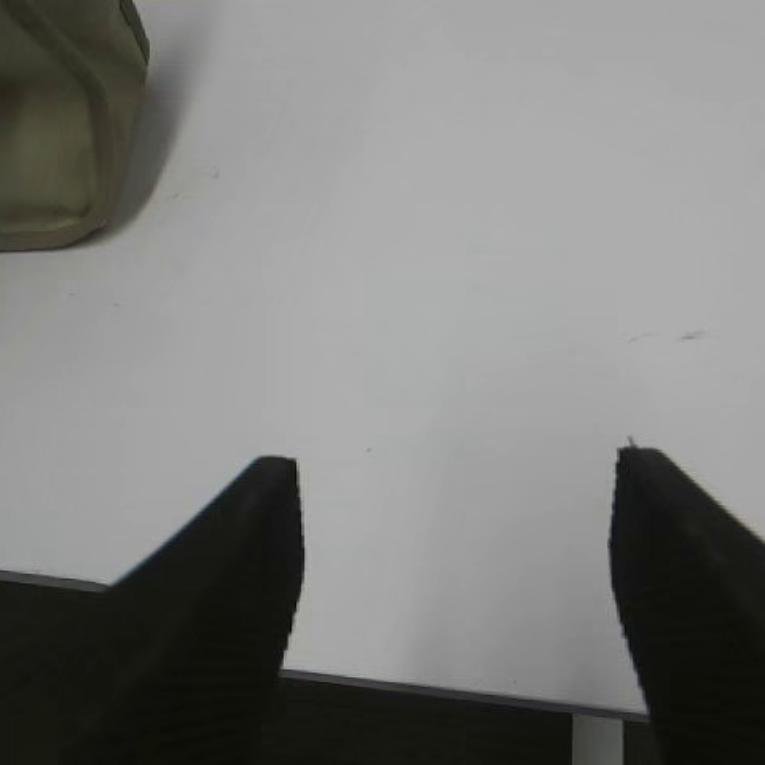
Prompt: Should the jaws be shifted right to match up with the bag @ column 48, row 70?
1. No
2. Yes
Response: 1

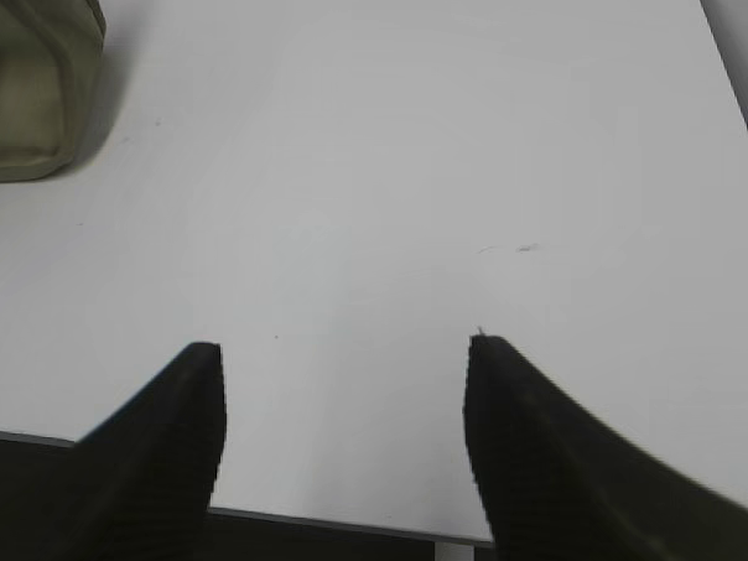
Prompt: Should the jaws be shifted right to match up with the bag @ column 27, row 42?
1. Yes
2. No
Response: 2

